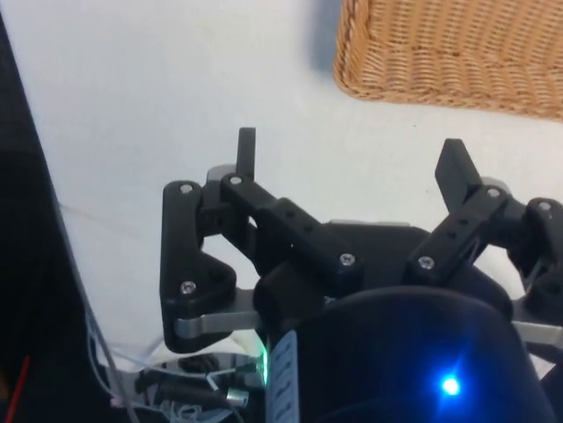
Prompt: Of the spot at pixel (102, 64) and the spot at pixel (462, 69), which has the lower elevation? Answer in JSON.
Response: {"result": "spot at pixel (102, 64)"}

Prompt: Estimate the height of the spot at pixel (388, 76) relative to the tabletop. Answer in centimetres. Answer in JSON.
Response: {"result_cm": 4}

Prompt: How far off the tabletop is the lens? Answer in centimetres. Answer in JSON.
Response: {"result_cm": 50}

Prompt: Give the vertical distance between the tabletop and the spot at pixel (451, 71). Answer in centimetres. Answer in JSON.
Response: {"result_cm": 3}

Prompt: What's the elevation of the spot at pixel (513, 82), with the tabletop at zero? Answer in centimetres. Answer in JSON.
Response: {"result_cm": 3}

